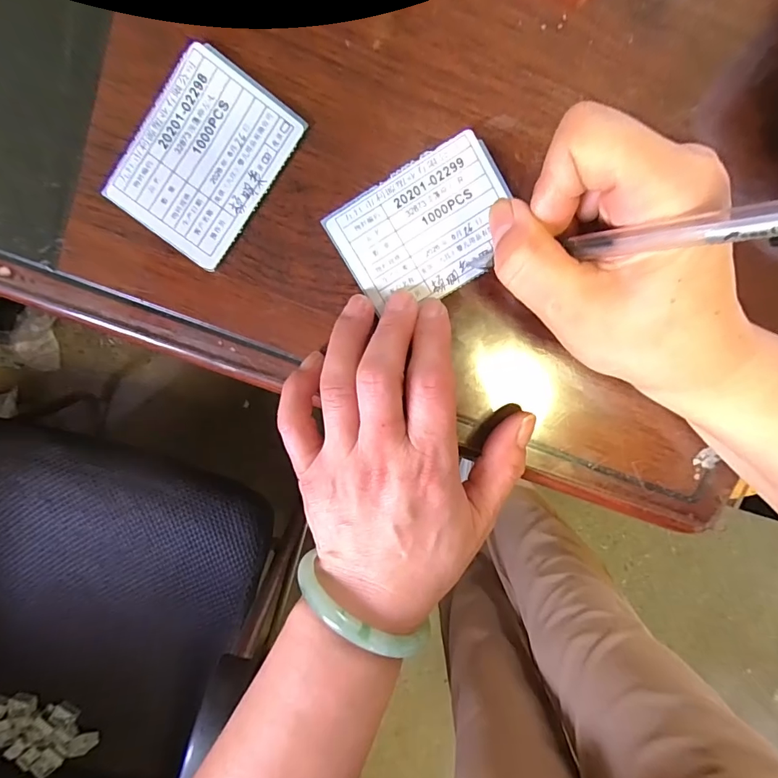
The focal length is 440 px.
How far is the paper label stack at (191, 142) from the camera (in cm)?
20.8
